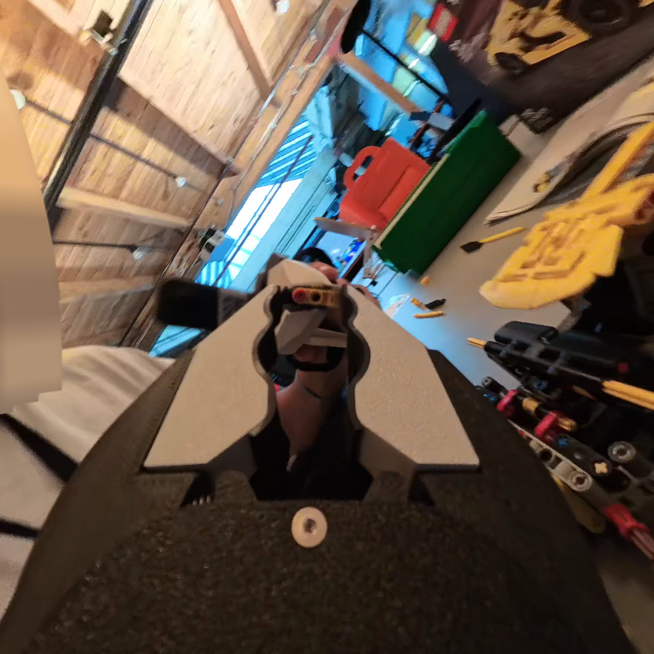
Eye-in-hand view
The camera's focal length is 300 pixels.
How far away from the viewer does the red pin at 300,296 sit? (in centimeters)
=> 14.6cm
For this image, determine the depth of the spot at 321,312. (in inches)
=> 6.0in
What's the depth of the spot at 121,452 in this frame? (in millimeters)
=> 64mm
